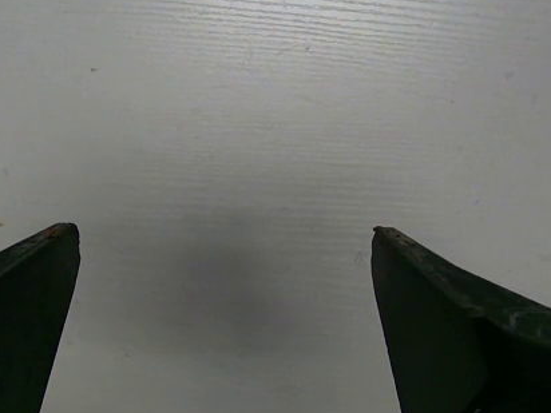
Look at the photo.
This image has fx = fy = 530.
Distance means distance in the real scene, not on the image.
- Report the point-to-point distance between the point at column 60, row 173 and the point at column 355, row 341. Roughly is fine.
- ~0.19 m
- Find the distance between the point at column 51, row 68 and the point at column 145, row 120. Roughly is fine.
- ~0.06 m
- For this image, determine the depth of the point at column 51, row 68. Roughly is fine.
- ~0.26 m
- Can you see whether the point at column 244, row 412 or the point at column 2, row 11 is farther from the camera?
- the point at column 244, row 412
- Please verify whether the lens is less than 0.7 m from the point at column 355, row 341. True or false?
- true
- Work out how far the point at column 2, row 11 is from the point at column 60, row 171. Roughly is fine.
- ~0.09 m
